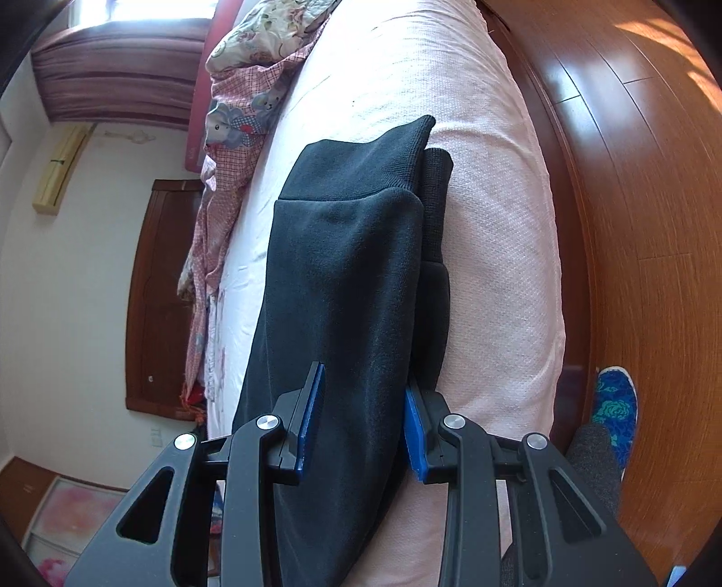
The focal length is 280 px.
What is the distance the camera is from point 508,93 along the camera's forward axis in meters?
0.152

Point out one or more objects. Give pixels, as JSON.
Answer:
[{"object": "wooden floor", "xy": [631, 180]}]

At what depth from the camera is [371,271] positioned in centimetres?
11.1

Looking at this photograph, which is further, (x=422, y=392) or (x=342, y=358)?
(x=342, y=358)

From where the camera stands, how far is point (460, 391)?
0.373 feet

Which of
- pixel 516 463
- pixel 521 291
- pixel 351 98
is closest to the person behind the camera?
pixel 516 463

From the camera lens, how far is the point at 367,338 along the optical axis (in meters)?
0.113

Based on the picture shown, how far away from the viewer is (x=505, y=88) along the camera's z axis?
0.500ft

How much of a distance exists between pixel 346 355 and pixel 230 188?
61.8 cm

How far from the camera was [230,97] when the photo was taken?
395 mm

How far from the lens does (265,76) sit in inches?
14.42

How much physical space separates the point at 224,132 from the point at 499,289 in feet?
1.930

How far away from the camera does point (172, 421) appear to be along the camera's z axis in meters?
1.615

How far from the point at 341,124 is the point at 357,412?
0.204 m

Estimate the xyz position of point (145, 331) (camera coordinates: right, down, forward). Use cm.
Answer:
(-154.4, 21.0, 155.2)

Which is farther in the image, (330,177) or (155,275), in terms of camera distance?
(155,275)

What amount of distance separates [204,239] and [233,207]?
15.32 inches

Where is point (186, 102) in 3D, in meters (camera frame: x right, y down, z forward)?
(-1.385, -1.582, 1.454)
